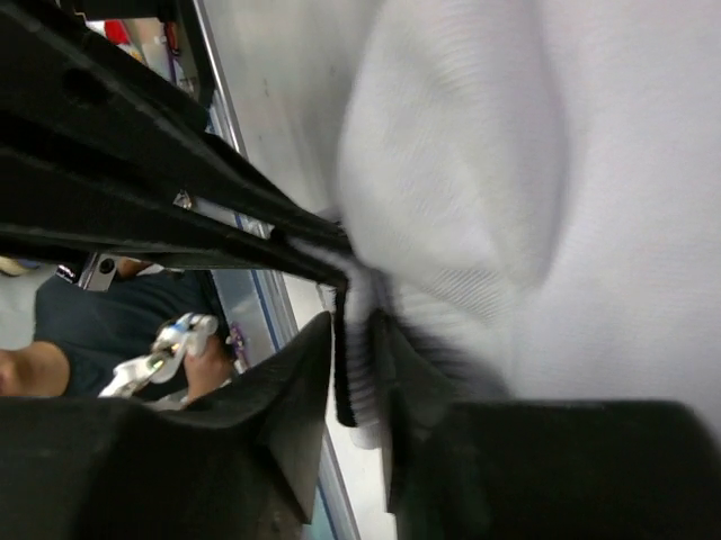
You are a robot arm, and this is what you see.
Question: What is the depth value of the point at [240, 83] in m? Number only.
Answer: 0.253

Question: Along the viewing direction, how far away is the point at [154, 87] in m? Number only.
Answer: 0.138

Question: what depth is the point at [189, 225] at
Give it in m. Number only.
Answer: 0.114

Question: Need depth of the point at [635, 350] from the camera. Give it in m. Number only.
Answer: 0.071

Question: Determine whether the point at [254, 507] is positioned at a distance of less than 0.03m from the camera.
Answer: no

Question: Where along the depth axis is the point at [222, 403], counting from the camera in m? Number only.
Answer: 0.075

